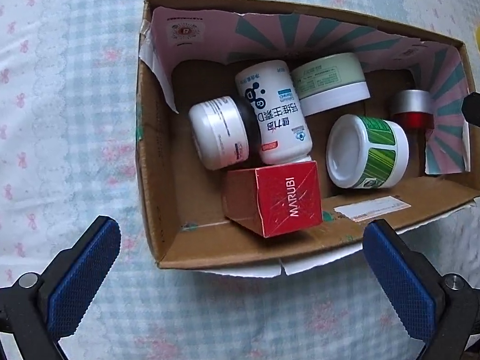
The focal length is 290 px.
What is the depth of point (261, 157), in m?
0.237
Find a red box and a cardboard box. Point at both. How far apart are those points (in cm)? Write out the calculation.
Red box: at (277, 199), depth: about 16.0 cm
Cardboard box: at (189, 231), depth: about 22.3 cm
Gap across the image: about 7.5 cm
Depth gap = 22.3 - 16.0 = 6.3 cm
Total distance = sqrt(gap across the image^2 + depth gap^2) = sqrt(7.5^2 + 6.3^2) = 9.8 cm
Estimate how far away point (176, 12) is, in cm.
18.0
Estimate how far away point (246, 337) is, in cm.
24.2
